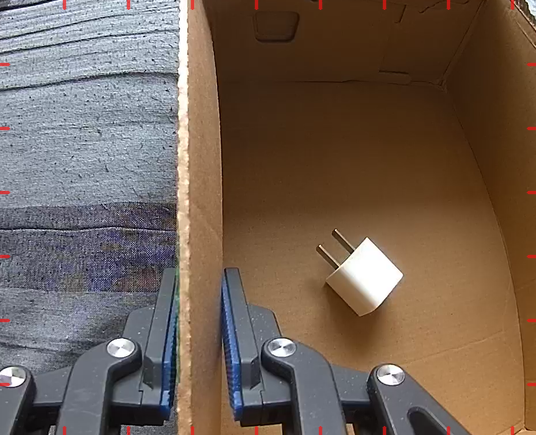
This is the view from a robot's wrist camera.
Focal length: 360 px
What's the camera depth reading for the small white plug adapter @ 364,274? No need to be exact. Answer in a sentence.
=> Along the camera's viewing axis, the small white plug adapter @ 364,274 is 0.17 m out.
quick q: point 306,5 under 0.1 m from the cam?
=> no
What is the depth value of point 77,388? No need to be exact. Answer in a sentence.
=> Point 77,388 has a depth from the camera of 0.06 m.
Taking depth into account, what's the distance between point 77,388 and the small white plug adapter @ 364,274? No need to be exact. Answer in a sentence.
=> The distance of point 77,388 from the small white plug adapter @ 364,274 is about 0.14 m.
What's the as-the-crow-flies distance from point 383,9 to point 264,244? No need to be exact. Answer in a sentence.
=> Measured point to point, point 383,9 and point 264,244 are 0.17 m apart.
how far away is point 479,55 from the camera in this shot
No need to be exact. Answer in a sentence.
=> Point 479,55 appears at a camera distance of 0.22 m.
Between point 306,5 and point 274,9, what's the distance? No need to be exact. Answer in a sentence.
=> The straight-line distance between point 306,5 and point 274,9 is 0.02 m.
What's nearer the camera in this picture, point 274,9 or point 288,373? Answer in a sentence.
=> Comparing how far point 274,9 and point 288,373 are from the camera, the nearer is point 288,373.
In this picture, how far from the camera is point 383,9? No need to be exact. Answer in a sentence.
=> The distance between the lens and point 383,9 is 0.20 m.
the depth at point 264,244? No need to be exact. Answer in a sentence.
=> Looking through the camera, point 264,244 is about 0.20 m away.
